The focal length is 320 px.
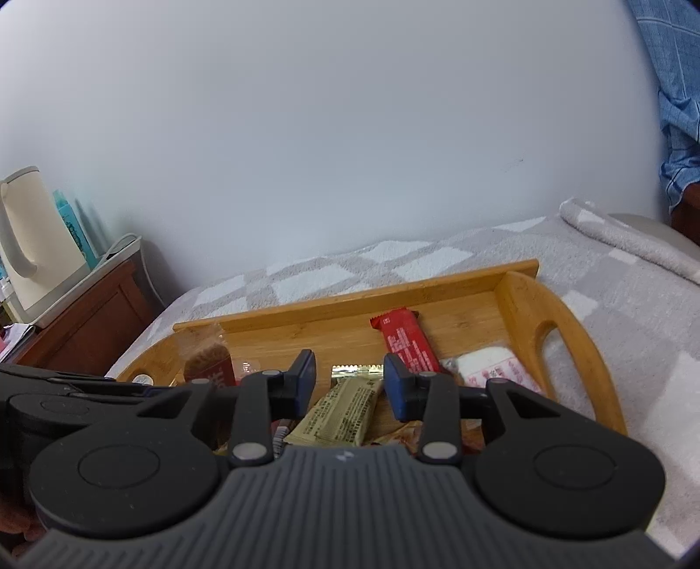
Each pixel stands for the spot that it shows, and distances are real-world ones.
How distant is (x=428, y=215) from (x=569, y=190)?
22.6 centimetres

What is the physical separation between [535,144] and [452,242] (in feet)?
0.631

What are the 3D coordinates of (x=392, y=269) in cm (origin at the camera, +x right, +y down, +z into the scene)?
(5.5, -1.1, 37.9)

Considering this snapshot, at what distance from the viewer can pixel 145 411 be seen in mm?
67

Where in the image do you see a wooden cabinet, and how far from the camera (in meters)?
[88, 315], 0.422 meters

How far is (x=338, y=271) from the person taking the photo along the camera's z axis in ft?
1.406

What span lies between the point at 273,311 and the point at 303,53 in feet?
1.149

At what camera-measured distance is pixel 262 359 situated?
26.7 cm

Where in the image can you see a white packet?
(492, 372)

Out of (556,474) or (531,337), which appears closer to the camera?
(556,474)

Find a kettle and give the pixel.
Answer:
(26, 237)

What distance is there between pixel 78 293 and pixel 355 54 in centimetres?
57.2

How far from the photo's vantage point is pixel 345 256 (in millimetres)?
474

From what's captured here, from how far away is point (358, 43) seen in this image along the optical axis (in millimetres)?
354

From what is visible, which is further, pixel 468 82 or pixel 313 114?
pixel 313 114

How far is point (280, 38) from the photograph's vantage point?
363mm

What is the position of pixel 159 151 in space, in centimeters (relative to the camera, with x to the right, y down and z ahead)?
(-33.5, -22.8, 48.7)

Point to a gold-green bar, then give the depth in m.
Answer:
(346,407), 0.176 m

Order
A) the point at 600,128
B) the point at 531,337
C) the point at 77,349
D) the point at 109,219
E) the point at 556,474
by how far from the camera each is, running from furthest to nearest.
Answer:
the point at 109,219 → the point at 77,349 → the point at 600,128 → the point at 531,337 → the point at 556,474

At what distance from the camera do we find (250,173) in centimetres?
48.3

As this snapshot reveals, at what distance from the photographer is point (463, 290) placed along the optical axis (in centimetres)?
25.3
